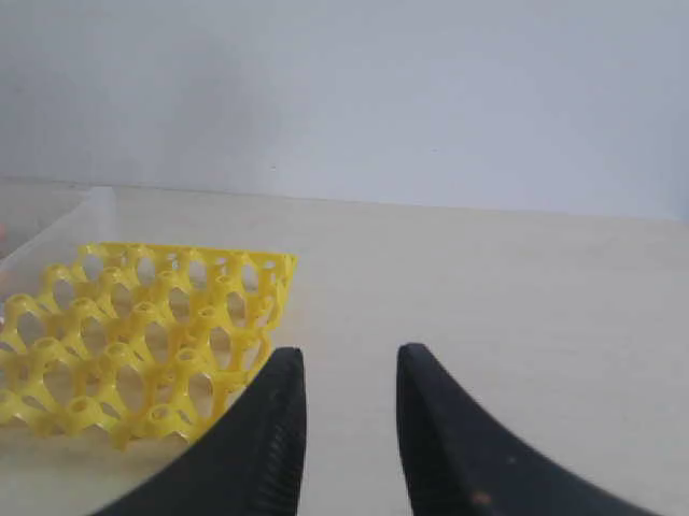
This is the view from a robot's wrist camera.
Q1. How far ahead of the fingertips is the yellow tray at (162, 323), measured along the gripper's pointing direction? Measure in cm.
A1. Around 25.0 cm

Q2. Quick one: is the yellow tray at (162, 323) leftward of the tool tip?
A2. Yes

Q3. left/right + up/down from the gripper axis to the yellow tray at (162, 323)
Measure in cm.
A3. 13.3 cm to the left and 12.4 cm down

